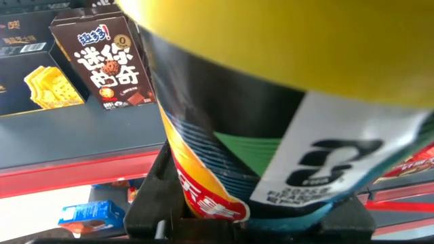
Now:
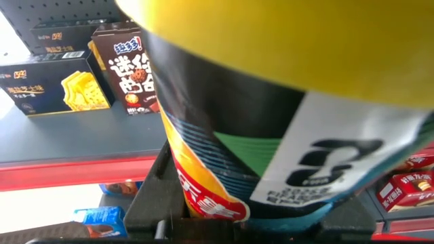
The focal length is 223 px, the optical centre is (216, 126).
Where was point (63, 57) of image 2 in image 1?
[21, 51]
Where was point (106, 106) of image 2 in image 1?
[81, 102]
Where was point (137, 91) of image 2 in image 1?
[111, 84]
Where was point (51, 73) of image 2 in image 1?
[11, 70]
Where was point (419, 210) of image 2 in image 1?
[401, 179]
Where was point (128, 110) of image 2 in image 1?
[104, 105]
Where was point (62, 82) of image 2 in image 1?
[25, 79]
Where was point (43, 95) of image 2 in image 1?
[5, 95]
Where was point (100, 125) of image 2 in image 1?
[76, 123]
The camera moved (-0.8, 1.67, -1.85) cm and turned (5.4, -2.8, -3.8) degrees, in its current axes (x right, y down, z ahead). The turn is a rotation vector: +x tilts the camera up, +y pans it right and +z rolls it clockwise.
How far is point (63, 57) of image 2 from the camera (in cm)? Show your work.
Same point in image 1: (21, 51)
Lens distortion: small
Without the rotation = (21, 51) rotated by (-5.4, 2.8, 3.8) degrees = (49, 65)
Shift in x = 49 − 63 = -14 px
Pixels from centre = 49 − 216 = -167 px
Depth = (focal length × move right − pixels from centre × move ahead) / shift = (223 × (-0.8) − (-167) × (-1.85)) / (-14) = (-178.4 − 308.95) / (-14) = -487.35 / (-14) = 34.8 cm
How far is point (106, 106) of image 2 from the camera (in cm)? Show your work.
Same point in image 1: (81, 102)
Lens distortion: small
Without the rotation = (81, 102) rotated by (-5.4, 2.8, 3.8) degrees = (98, 115)
Shift in y = 115 − 106 = 9 px, too small to triangulate
Depth ≈ 41.0 cm
